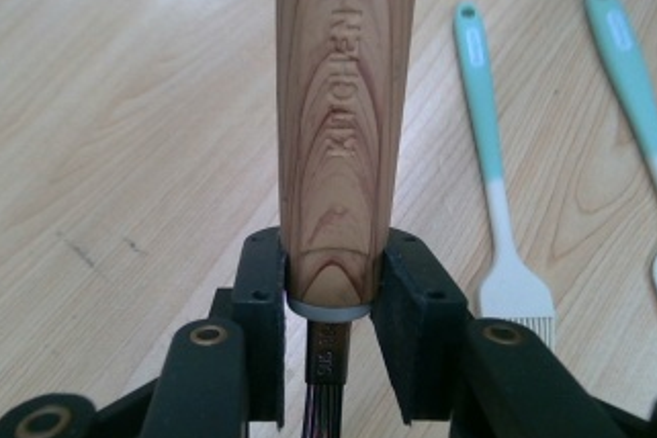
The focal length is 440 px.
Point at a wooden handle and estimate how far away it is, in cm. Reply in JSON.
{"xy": [342, 29], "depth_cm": 7.3}
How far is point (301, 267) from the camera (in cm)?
9.2
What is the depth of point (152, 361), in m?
0.207
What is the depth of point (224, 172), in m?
0.233
